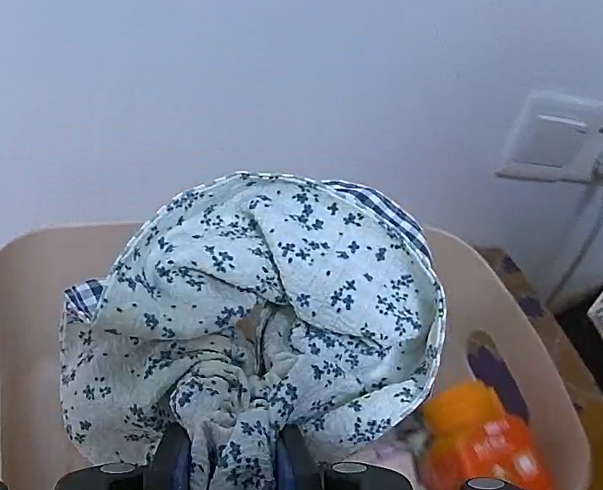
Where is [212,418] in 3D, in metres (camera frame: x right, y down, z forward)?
(-0.018, 0.036, 0.125)

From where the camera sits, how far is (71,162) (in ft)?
1.263

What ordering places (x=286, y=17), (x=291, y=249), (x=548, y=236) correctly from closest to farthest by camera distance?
1. (x=291, y=249)
2. (x=286, y=17)
3. (x=548, y=236)

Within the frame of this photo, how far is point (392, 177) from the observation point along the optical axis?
0.502m

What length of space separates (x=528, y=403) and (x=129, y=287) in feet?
0.919

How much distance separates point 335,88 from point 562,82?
22.1 cm

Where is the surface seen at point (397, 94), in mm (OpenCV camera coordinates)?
(71, -110, 449)

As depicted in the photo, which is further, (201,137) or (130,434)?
(201,137)

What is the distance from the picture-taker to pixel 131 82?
36.4 cm

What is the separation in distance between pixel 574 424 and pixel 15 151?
365 millimetres

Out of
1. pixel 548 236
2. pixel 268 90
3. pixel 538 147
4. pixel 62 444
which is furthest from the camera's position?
pixel 548 236

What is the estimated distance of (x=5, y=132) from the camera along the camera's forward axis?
0.352 m

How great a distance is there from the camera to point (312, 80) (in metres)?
0.414

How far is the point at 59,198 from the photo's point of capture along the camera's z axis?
0.401m

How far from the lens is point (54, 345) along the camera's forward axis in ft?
1.181

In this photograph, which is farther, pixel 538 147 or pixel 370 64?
pixel 538 147

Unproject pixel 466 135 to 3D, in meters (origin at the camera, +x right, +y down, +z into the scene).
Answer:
(0.138, -0.091, 0.502)

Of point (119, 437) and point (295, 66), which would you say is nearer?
point (119, 437)

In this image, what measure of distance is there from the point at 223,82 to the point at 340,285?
0.292 m

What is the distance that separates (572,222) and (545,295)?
97 millimetres

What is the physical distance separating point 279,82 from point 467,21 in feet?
0.483

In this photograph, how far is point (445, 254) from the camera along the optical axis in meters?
0.400

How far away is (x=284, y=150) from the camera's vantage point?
44.6 cm
